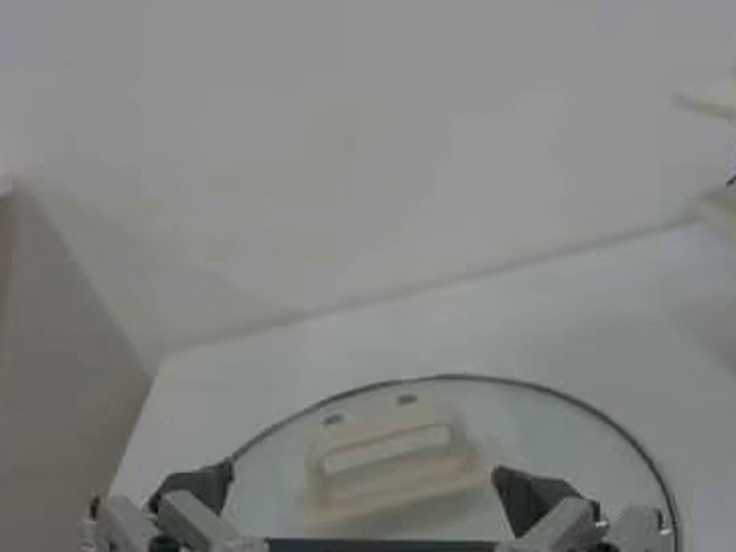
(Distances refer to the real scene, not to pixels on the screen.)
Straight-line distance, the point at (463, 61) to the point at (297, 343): 283 millimeters.
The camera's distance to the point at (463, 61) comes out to 577 millimeters.
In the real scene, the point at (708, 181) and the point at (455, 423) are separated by 410 millimeters, point to point.
